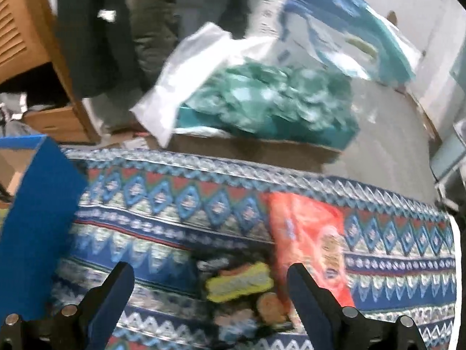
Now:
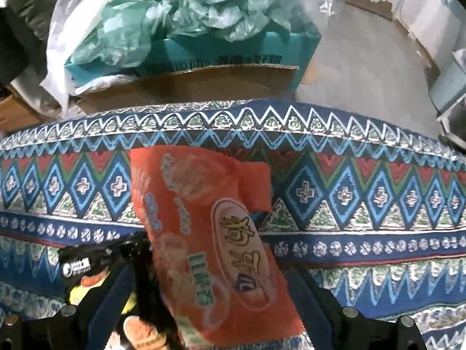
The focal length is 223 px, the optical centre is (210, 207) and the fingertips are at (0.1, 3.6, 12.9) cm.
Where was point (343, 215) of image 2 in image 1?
[371, 244]
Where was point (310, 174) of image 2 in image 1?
[356, 220]
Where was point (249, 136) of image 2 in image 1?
[329, 196]
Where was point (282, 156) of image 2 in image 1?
[344, 209]
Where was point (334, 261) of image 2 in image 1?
[366, 271]
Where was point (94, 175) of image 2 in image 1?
[230, 202]
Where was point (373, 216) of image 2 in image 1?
[386, 247]
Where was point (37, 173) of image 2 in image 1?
[170, 189]
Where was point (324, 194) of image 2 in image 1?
[362, 232]
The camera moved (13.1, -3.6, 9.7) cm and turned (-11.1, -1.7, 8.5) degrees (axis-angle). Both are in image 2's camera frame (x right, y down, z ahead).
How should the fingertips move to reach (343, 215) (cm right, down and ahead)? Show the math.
Match in image 1: (371, 244)
Lens distortion: too large to triangulate
Estimated depth ≈ 14.3 cm
Right of the camera ≈ 9.8 cm
Down from the camera ≈ 0.6 cm
Offset = (right, down, depth) - fingertips = (9.8, 0.6, 14.3) - (0.1, 3.6, 12.9) = (9.7, -3.0, 1.4) cm
Would the fingertips close on that exact spot? no
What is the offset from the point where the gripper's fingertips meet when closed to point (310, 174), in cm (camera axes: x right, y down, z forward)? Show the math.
Match in image 1: (356, 220)
Lens distortion: too large to triangulate
Estimated depth ≈ 14.8 cm
Right of the camera ≈ 7.2 cm
Down from the camera ≈ -2.4 cm
Offset = (right, down, depth) - fingertips = (7.2, -2.4, 14.8) - (0.1, 3.6, 12.9) = (7.1, -6.0, 1.9) cm
Would the fingertips close on that exact spot? no
